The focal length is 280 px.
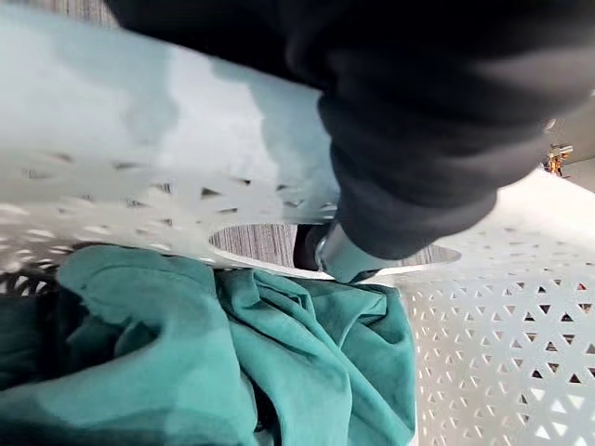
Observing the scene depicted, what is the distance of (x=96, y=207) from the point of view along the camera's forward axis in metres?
0.086

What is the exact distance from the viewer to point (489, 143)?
5.1 cm

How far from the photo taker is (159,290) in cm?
11.0

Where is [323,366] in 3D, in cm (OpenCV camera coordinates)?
(0.9, 6.4, 13.4)

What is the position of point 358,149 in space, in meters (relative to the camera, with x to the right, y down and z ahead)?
(0.011, -0.017, 0.056)

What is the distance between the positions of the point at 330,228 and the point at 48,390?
10.6 cm

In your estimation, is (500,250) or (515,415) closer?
(500,250)

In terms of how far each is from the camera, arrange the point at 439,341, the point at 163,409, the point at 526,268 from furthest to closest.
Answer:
the point at 439,341 → the point at 526,268 → the point at 163,409

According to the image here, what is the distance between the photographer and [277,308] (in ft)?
0.462

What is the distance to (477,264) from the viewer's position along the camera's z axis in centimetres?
15.8

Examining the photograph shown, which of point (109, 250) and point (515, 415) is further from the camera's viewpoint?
point (515, 415)

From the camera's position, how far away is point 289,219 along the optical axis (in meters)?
0.096

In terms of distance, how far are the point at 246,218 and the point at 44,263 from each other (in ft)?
0.363

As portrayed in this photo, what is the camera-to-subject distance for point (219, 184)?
74 millimetres

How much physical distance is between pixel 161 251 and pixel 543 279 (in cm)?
23.1

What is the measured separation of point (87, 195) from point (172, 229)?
2.8cm

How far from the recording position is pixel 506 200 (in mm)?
86
